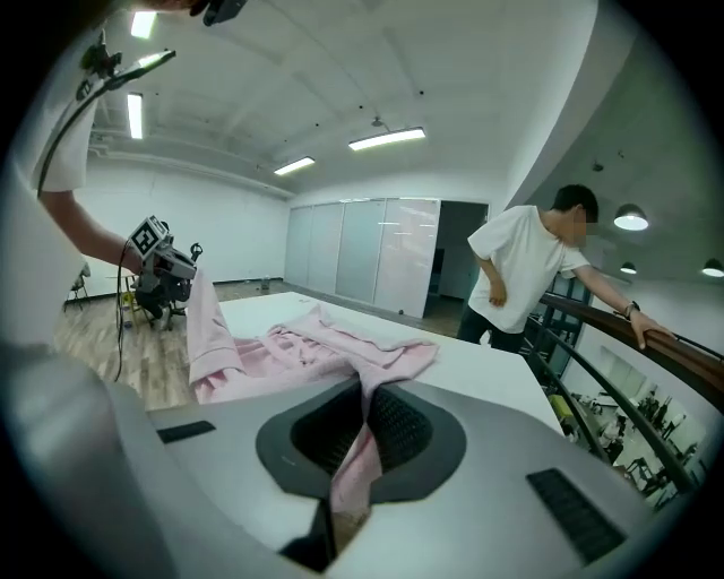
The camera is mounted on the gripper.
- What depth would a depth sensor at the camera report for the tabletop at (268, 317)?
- 1.9 feet
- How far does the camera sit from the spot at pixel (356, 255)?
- 12.2 feet
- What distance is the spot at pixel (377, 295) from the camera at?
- 11.9 feet
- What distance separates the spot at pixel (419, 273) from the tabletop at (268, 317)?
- 9.8 feet
